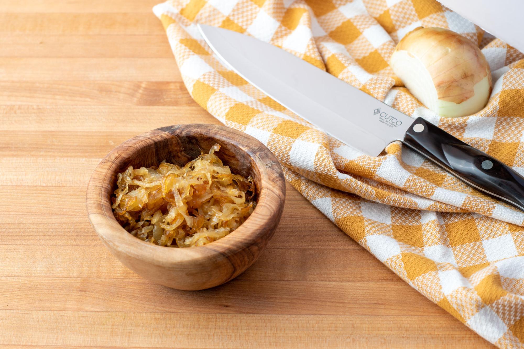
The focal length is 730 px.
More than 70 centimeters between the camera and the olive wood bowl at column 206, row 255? No
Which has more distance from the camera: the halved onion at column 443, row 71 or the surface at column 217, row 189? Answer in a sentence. Of the two, the surface at column 217, row 189 and the halved onion at column 443, row 71, the farther is the halved onion at column 443, row 71.
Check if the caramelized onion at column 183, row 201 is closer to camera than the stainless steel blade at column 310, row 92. Yes
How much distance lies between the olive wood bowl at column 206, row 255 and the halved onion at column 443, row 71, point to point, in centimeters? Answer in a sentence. Between the olive wood bowl at column 206, row 255 and the halved onion at column 443, row 71, the distance is 28 centimeters.
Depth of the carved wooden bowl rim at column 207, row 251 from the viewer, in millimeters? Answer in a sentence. Relative to the camera, the carved wooden bowl rim at column 207, row 251 sits at a depth of 462 millimeters.
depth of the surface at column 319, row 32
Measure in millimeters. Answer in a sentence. The distance between the lens and the surface at column 319, row 32 is 735 millimeters.
